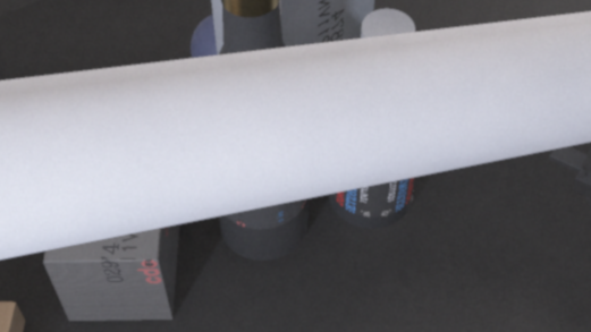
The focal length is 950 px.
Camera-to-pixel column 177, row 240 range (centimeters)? approx. 63.6 centimeters
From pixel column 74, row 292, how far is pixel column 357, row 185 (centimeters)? approx. 36.5 centimeters
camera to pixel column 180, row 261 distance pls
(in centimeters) approx. 63.2 centimeters
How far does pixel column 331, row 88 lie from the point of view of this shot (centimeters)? approx. 23.5 centimeters
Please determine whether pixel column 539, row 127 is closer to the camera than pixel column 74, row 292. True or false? true
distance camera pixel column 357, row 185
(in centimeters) approx. 25.0 centimeters
